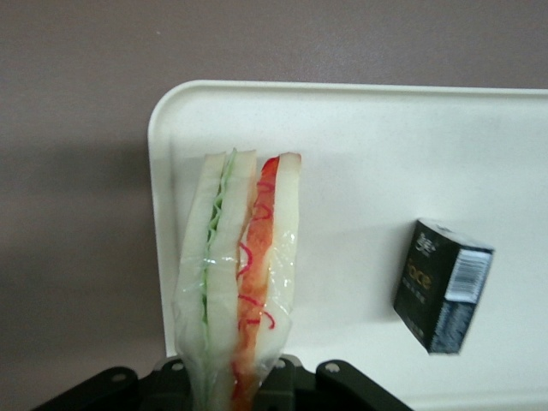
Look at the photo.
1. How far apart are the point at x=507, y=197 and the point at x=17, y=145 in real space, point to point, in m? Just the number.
0.338
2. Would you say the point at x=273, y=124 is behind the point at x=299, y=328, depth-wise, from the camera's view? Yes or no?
no
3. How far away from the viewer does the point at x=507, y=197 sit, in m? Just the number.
0.247
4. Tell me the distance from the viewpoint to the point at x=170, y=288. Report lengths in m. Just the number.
0.236
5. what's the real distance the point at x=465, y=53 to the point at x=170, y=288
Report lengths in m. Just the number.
0.258
